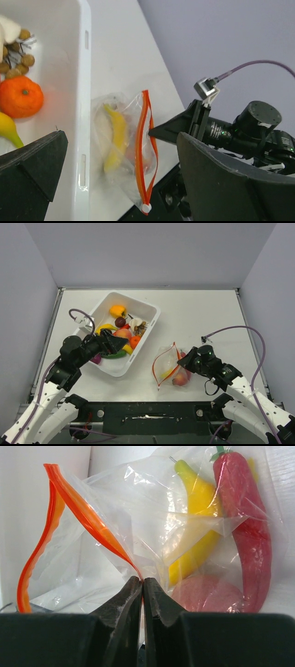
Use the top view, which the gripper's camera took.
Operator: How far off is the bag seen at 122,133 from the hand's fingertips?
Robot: Estimated at 330 millimeters.
